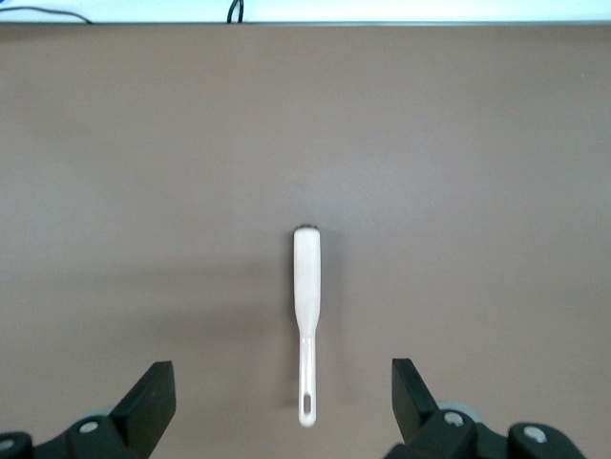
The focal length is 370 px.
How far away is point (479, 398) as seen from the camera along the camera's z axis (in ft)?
1.937

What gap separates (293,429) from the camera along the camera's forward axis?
1.928 feet

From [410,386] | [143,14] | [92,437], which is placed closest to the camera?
[92,437]

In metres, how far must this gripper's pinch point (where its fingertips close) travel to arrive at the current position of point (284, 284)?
0.420

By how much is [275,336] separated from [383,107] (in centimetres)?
39.8

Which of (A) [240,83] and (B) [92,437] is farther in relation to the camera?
(A) [240,83]

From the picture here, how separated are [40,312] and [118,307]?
0.125m

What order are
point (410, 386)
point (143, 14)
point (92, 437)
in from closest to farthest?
point (92, 437) → point (410, 386) → point (143, 14)

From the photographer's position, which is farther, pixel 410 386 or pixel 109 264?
pixel 109 264

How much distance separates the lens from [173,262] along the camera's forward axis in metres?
0.580

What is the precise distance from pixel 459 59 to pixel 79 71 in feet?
1.962

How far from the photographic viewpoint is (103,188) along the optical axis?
577 millimetres

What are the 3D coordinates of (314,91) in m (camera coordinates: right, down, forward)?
(0.010, -0.219, 0.578)

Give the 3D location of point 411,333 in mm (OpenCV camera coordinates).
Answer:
(165, 162, 586)

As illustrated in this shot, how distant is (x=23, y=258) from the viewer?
1.899 ft

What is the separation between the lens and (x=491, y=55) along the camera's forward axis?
582mm

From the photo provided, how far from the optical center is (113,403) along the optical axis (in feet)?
1.903

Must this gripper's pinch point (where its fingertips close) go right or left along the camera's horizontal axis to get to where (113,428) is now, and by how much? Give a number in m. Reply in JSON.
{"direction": "left", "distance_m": 0.044}

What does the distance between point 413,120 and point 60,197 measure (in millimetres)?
570

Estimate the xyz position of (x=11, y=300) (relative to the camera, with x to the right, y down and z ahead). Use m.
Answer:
(-0.469, 0.110, 0.579)

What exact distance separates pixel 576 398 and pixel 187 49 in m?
0.835

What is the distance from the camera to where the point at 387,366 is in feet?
1.926

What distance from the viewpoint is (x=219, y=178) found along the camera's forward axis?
578mm

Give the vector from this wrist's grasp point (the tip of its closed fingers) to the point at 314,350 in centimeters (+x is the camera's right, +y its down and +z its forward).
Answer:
(2.1, 11.8, 38.6)

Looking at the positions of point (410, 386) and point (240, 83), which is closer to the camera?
point (410, 386)

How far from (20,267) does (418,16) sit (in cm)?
74.4

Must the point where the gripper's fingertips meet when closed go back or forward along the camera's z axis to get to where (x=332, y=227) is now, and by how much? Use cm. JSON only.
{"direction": "forward", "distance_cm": 41.8}
